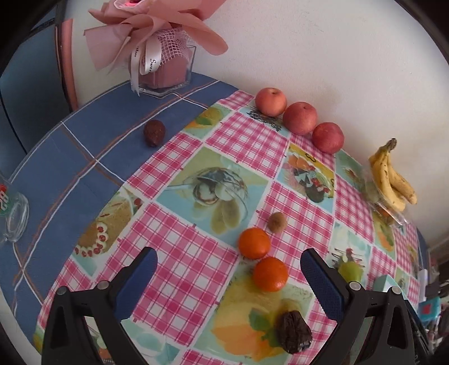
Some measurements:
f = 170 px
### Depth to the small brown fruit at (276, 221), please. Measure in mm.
202 millimeters

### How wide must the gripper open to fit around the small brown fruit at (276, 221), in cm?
2.4 centimeters

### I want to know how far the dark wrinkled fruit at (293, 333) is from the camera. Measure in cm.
13.2 centimeters

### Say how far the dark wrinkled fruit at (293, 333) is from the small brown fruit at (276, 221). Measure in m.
0.138 meters

